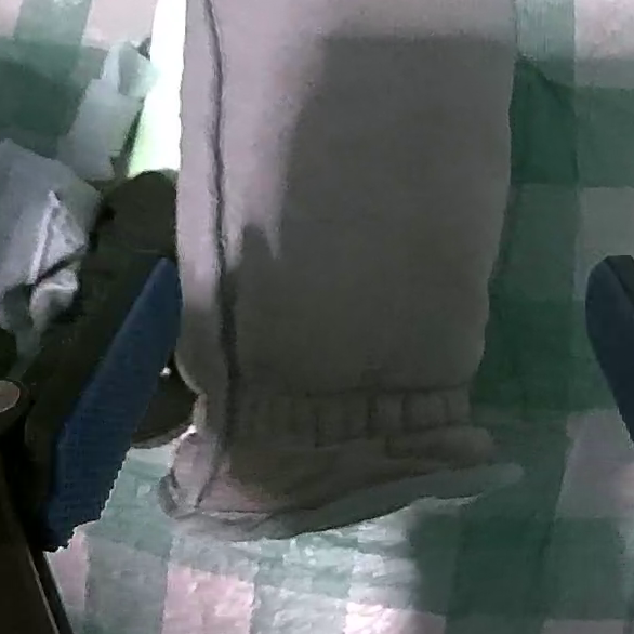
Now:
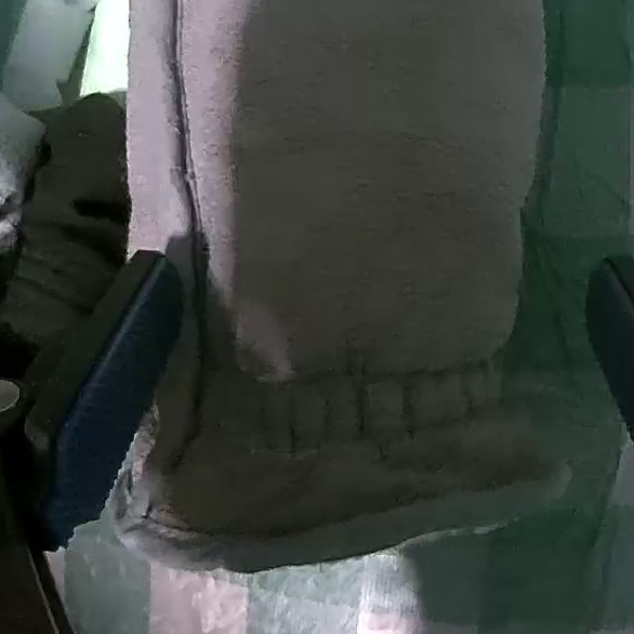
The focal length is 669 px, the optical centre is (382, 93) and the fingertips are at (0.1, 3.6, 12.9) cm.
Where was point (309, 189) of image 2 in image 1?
[327, 249]
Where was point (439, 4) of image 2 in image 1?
[433, 114]
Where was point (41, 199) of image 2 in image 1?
[104, 252]
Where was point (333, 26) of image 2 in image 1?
[348, 126]
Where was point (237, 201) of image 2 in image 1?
[267, 259]
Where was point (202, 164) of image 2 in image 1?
[238, 231]
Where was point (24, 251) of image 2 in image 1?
[84, 292]
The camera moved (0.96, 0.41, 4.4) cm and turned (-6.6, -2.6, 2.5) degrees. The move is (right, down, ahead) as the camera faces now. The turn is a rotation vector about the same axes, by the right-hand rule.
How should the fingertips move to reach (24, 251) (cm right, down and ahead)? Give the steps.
Match in image 1: (84, 292)
Lens distortion: too large to triangulate
Depth by eye ~ 13.6 cm
Right of the camera ~ -8.3 cm
Down from the camera ~ 3.7 cm
Offset = (right, down, depth) - fingertips = (-8.3, 3.7, 13.6) - (0.1, 3.6, 12.9) = (-8.4, 0.1, 0.7) cm
Between the fingers? no
